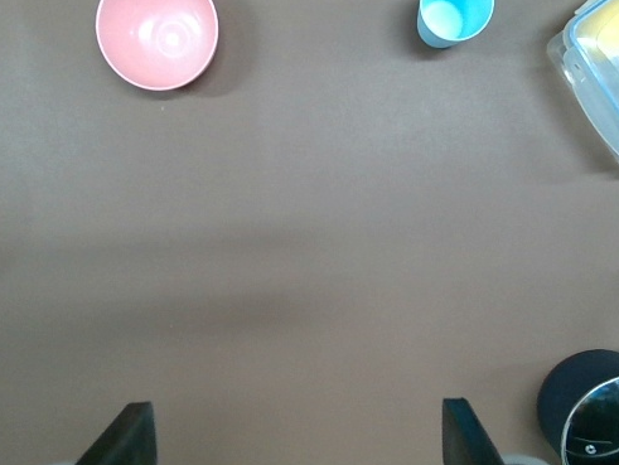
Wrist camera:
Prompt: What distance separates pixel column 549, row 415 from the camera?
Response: Approximately 59 cm.

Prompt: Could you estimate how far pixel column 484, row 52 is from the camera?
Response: Close to 57 cm.

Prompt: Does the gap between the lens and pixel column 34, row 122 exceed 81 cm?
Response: no

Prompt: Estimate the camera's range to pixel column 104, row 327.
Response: 65 cm.

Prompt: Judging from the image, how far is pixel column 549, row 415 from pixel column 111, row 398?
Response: Looks like 56 cm.

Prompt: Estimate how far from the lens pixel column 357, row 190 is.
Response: It's about 60 cm away.

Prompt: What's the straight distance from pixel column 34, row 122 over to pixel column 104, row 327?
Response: Around 27 cm.

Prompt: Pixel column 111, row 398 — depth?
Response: Roughly 66 cm from the viewpoint.

